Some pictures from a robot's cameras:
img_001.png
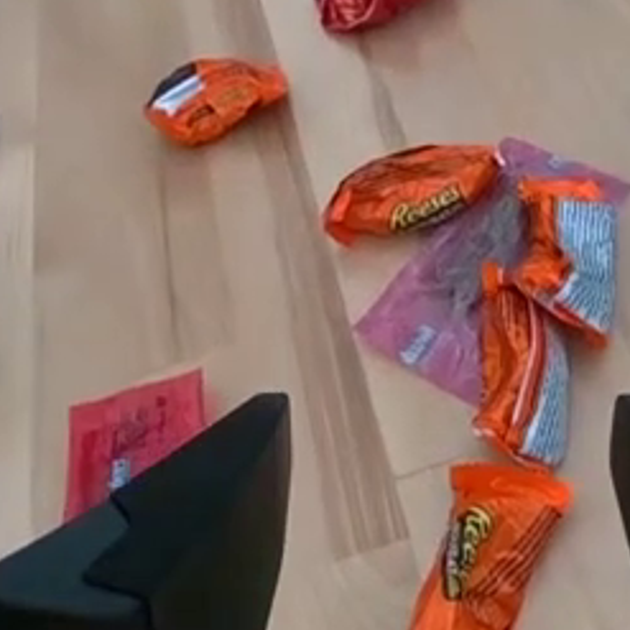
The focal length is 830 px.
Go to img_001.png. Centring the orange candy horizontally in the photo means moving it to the right.
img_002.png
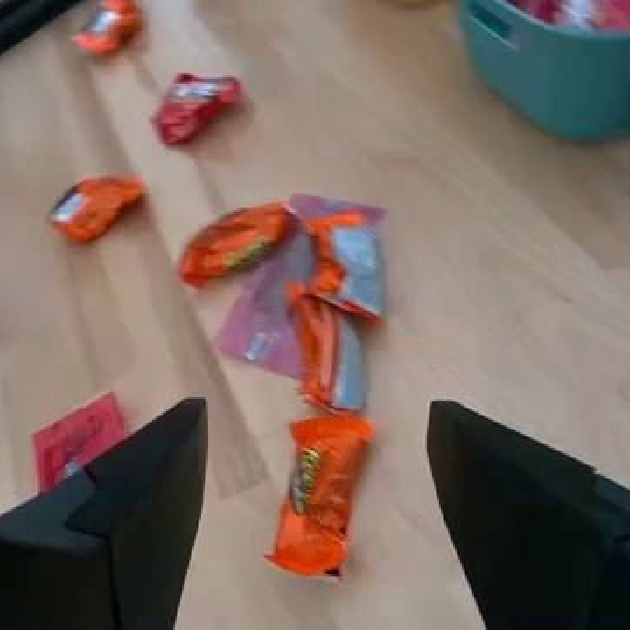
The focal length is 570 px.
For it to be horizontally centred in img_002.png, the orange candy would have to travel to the right.
